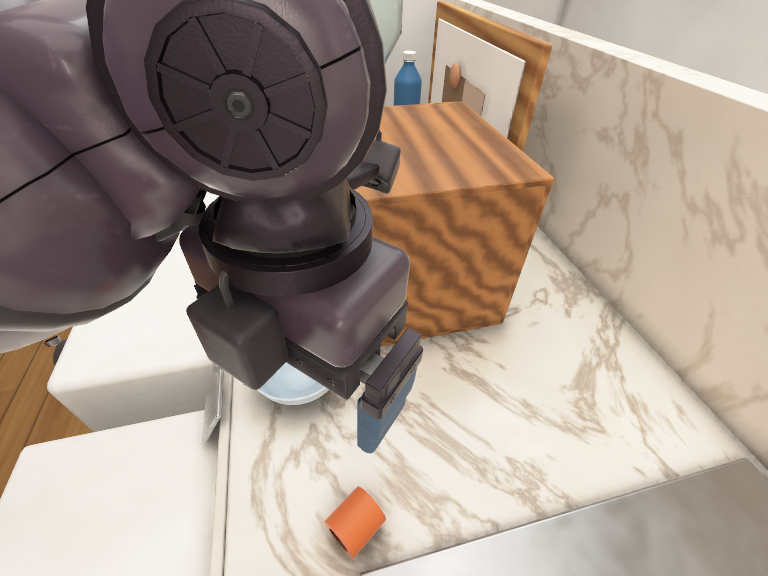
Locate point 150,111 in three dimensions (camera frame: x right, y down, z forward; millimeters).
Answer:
(-57, -43, 91)

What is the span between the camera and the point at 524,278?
75.6cm

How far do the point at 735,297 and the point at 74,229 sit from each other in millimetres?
675

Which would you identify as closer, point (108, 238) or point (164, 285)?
point (108, 238)

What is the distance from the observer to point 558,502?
46.0cm

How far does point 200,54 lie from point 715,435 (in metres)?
0.717

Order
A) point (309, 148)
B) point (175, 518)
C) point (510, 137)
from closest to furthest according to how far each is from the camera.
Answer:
point (309, 148) → point (175, 518) → point (510, 137)

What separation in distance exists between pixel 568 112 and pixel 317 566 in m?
0.843

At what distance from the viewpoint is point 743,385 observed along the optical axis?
0.503 m

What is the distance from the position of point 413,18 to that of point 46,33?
1.844m

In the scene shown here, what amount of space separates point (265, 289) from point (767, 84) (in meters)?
1.509

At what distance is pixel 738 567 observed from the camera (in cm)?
40.5

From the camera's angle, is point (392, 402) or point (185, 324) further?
point (185, 324)

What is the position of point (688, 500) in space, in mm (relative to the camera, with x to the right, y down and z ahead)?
(366, 256, 453)

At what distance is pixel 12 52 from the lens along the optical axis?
0.088m

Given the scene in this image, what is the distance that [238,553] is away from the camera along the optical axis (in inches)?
16.42

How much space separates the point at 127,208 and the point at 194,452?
52.6 centimetres

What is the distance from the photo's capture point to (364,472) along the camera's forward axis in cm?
48.1

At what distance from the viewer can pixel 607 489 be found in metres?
0.471

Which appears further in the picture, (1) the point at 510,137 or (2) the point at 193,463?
(1) the point at 510,137

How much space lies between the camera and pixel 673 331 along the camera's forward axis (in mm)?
590

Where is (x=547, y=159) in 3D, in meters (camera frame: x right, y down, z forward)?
(0.355, -0.279, 0.817)

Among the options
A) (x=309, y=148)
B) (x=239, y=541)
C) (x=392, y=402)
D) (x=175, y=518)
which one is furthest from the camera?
(x=175, y=518)
